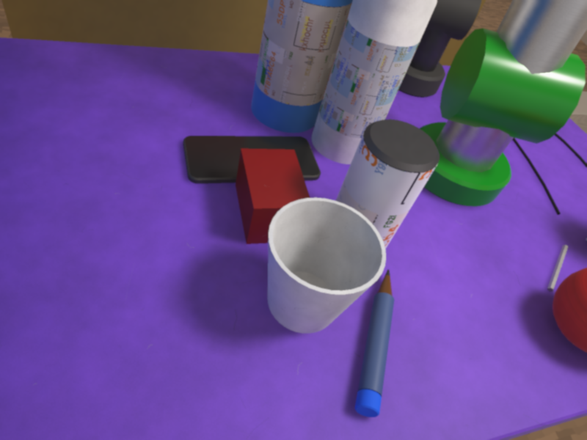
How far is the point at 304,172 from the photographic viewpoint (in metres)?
0.471

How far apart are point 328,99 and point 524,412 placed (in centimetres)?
35.1

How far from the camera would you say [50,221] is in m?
0.370

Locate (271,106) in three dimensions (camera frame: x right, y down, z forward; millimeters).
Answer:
(-27, -135, 505)

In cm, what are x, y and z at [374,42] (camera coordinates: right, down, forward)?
(7.7, -16.7, 40.1)

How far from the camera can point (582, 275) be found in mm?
384

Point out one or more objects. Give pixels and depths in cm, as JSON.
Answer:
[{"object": "marker", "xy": [376, 351], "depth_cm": 33.5}, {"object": "cup", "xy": [321, 260], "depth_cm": 37.6}, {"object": "block", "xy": [266, 188], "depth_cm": 38.2}]

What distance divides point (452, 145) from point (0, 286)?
45.8 cm

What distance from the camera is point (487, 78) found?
0.406 meters

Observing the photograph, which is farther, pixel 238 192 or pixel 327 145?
pixel 327 145

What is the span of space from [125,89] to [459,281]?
440mm

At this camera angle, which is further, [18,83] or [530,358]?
[18,83]

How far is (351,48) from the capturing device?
1.373 feet

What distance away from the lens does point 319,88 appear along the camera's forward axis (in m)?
0.494

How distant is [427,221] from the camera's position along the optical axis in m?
0.474

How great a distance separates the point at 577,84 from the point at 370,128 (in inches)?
8.87

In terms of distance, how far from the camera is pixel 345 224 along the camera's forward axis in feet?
1.135

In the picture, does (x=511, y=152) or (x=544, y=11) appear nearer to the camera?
(x=544, y=11)
